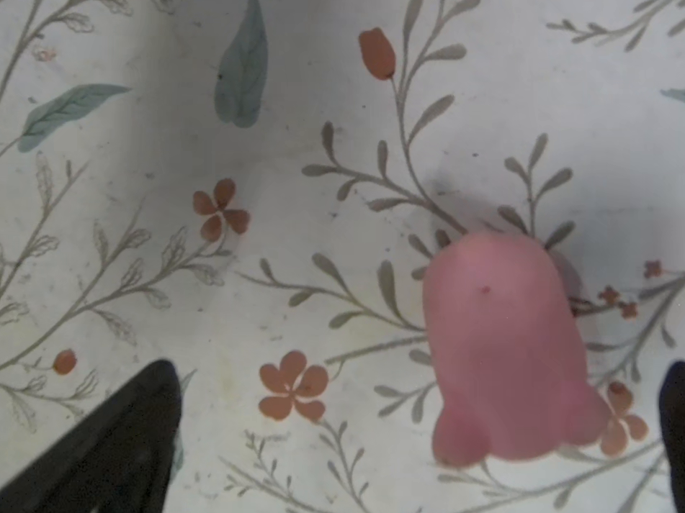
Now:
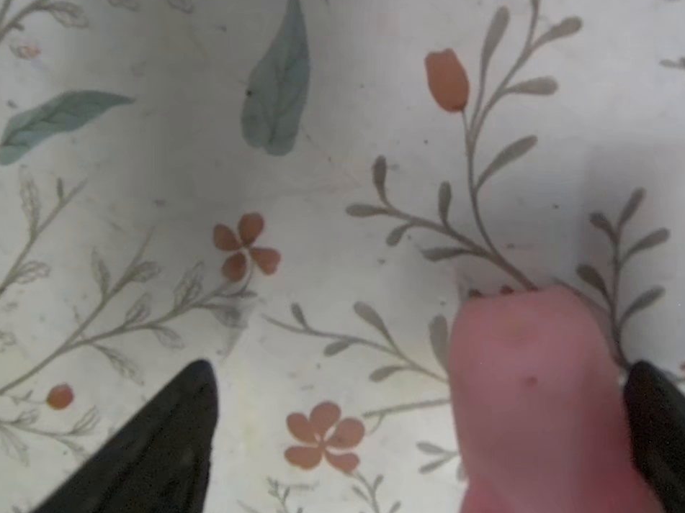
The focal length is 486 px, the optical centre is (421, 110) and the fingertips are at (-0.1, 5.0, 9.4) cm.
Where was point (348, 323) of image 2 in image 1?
[308, 274]
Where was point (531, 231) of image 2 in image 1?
[457, 178]
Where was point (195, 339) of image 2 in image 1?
[180, 298]
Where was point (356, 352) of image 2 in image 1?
[317, 301]
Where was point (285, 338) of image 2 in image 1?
[256, 292]
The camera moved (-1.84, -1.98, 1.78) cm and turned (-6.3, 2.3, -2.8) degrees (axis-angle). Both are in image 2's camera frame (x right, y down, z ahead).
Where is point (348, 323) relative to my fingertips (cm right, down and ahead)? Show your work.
Same point in image 1: (308, 274)
Lens distortion: small
Corrected for the turn = (308, 274) rotated by (6.3, -2.3, 2.8) degrees = (284, 212)
Shift in y = 212 - 323 = -111 px
Pixels from centre = 212 - 110 = 102 px
Depth = (focal length · move down - pixels from centre · move ahead) / shift = (486 · (-1.98) - 102 · 1.78) / (-111) = (-962.28 - 181.56) / (-111) = -1143.84 / (-111) = 10.3 cm
Right of the camera ≈ -1.5 cm
Down from the camera ≈ 4.2 cm
From the fingertips = (right, down, depth) - fingertips = (-1.5, 4.2, 10.3) - (-0.1, 5.0, 9.4) = (-1.4, -0.8, 0.9) cm
Is that point where the fingertips would close? maybe
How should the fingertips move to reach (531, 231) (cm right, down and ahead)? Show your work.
Same point in image 1: (457, 178)
Lens distortion: small
Corrected for the turn = (457, 178) rotated by (6.3, -2.3, 2.8) degrees = (435, 125)
Shift in y = 125 - 231 = -106 px
Pixels from centre = 125 - 110 = 15 px
Depth = (focal length · move down - pixels from centre · move ahead) / shift = (486 · (-1.98) - 15 · 1.78) / (-106) = (-962.28 - 26.7) / (-106) = -988.98 / (-106) = 9.3 cm
Right of the camera = (x - centre x) · depth / focal length = (531 - 421) · 9.3 / 486 = 2.1 cm
Down from the camera = (y - centre y) · depth / focal length = (231 - 110) · 9.3 / 486 = 2.3 cm
From the fingertips = (right, down, depth) - fingertips = (2.1, 2.3, 9.3) - (-0.1, 5.0, 9.4) = (2.2, -2.7, -0.1) cm
Is that point where the fingertips would close? no
